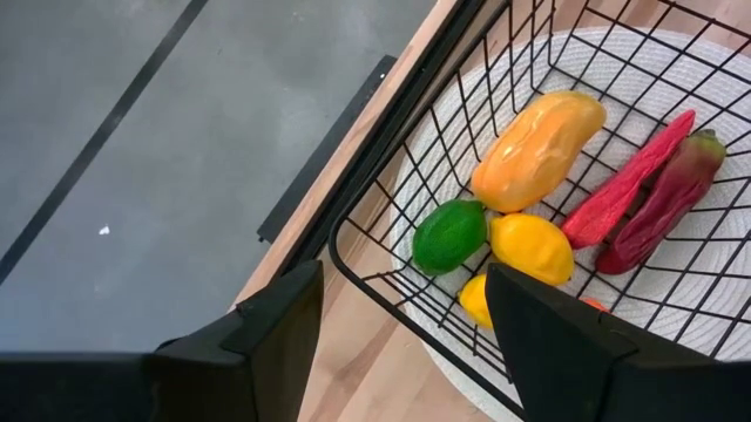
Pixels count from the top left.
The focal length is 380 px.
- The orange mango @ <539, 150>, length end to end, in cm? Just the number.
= 11.4
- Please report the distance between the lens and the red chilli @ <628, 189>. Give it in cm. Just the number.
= 29.6
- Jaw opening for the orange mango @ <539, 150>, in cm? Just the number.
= 5.9
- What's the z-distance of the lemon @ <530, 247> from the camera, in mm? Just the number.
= 282
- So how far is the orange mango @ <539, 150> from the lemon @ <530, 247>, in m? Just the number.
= 0.073
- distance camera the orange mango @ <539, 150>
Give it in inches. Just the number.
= 11.2
